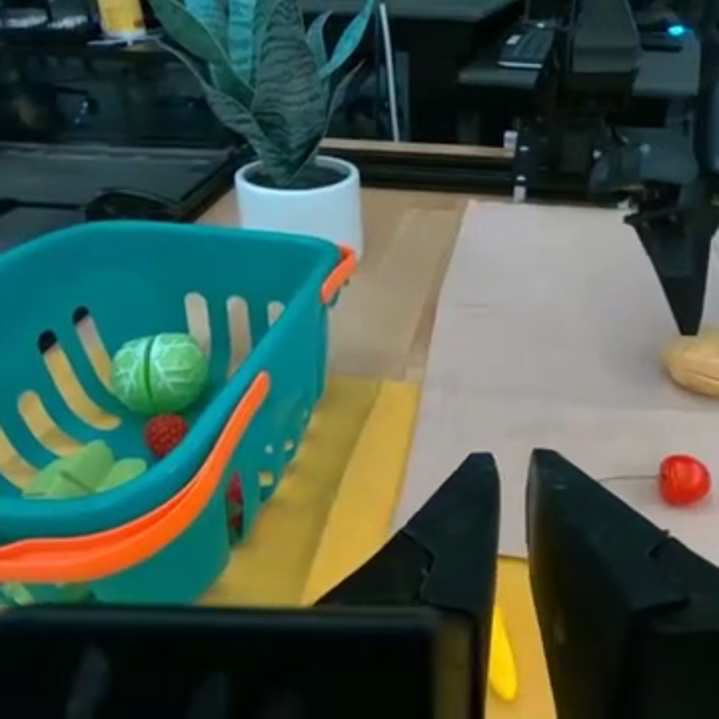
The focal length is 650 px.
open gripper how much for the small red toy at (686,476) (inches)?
About 0.9 inches
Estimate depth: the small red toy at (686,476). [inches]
About 12.4 inches
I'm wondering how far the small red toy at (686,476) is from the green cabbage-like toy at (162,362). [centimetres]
About 28.0 centimetres
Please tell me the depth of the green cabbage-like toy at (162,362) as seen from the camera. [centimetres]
About 35.2 centimetres
